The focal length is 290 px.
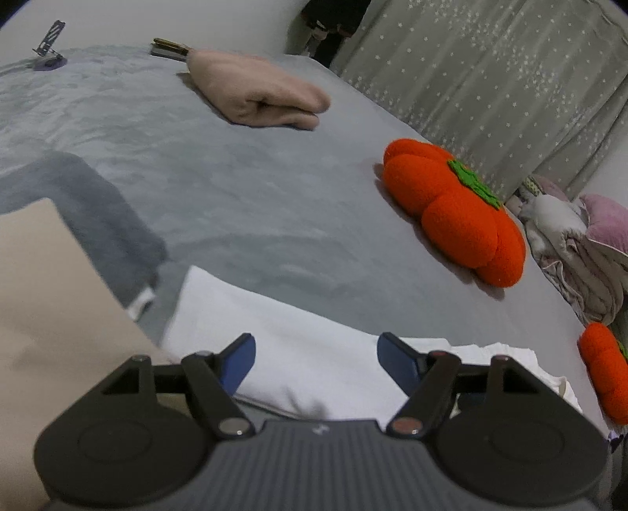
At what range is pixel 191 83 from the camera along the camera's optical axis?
462 mm

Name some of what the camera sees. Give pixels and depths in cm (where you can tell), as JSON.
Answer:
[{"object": "folded pink garment", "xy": [259, 98], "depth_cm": 41.9}, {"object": "darker grey cloth", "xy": [86, 212], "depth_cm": 14.1}, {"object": "orange pumpkin cushion", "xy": [451, 208], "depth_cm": 42.3}, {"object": "grey bed", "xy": [243, 204], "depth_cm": 29.8}, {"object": "white garment", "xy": [298, 346], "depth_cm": 21.9}, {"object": "beige garment", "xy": [51, 315]}]

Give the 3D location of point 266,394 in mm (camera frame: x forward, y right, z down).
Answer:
(183, -37, 84)

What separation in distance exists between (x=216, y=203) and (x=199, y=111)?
0.798 feet

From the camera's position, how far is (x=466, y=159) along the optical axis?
205.0 cm

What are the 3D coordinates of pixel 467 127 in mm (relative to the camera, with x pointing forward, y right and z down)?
(1913, 1162, -1135)

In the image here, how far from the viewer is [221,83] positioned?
1.335 ft

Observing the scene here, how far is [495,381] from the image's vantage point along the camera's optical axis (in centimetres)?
7.4

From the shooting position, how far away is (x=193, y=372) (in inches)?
3.28

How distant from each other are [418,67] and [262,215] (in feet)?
7.60

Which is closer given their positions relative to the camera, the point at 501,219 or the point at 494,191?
the point at 501,219

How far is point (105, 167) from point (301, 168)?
0.27 meters

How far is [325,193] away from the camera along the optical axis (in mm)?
399

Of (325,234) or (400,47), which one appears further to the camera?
(400,47)

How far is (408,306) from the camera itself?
32.6 cm

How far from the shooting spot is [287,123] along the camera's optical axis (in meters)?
0.50

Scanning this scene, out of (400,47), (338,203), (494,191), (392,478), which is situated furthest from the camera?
(494,191)

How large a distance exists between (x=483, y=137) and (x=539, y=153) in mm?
524
